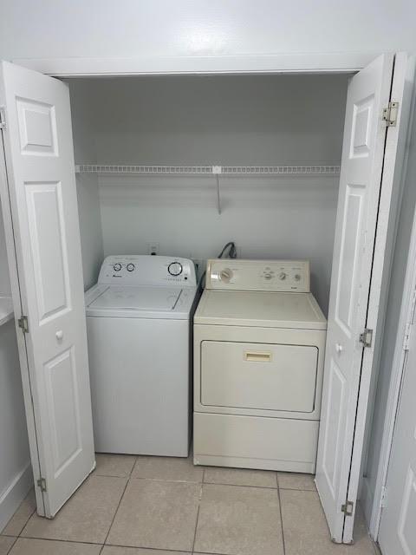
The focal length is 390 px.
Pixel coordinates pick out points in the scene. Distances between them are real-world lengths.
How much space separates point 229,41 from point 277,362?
141 cm

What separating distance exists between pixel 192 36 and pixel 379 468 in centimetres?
190

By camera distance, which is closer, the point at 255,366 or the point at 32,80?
the point at 32,80

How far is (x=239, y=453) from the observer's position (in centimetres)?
208

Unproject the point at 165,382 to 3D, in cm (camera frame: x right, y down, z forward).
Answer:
(-22, 56, 205)

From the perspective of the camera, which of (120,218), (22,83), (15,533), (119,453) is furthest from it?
(120,218)

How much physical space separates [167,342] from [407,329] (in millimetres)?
1104

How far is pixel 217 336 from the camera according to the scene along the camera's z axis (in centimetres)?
192

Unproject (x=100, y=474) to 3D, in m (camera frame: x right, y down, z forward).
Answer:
(-0.58, 1.05, 2.07)

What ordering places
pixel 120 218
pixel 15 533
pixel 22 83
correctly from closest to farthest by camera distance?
pixel 22 83 → pixel 15 533 → pixel 120 218

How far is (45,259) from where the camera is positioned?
1.57 m

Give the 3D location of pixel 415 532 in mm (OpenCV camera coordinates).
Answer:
(708, 871, 1326)

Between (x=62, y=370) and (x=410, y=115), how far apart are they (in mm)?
1774

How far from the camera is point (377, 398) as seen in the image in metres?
1.76

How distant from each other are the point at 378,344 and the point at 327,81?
5.15 feet

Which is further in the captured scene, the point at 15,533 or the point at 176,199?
the point at 176,199

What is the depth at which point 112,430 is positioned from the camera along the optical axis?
216 centimetres

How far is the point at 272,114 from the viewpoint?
2.39 metres

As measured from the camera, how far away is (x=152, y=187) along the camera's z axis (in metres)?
2.57

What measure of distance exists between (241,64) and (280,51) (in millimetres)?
151

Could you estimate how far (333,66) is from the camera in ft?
4.72

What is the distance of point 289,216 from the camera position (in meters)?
2.53

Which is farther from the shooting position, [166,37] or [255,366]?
[255,366]
